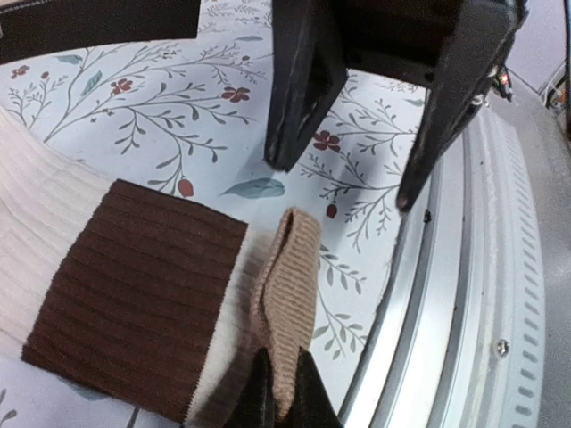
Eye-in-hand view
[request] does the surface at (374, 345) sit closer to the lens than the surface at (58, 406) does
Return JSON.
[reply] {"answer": false}
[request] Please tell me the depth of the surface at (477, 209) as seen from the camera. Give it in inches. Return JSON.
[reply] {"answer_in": 7.0}
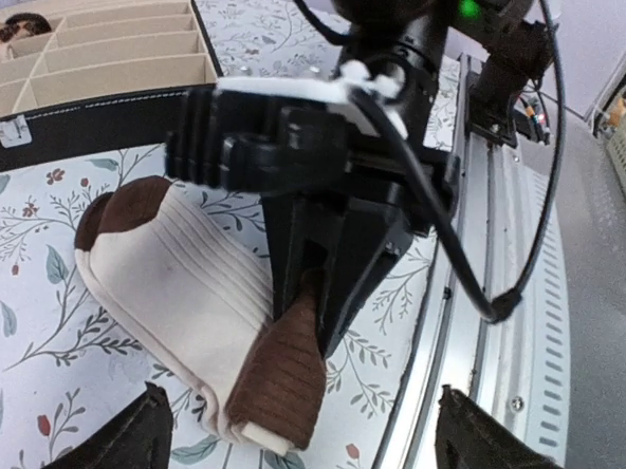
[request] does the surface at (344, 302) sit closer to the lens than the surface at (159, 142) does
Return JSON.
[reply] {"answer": true}
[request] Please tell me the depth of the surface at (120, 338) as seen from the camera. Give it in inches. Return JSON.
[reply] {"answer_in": 6.6}
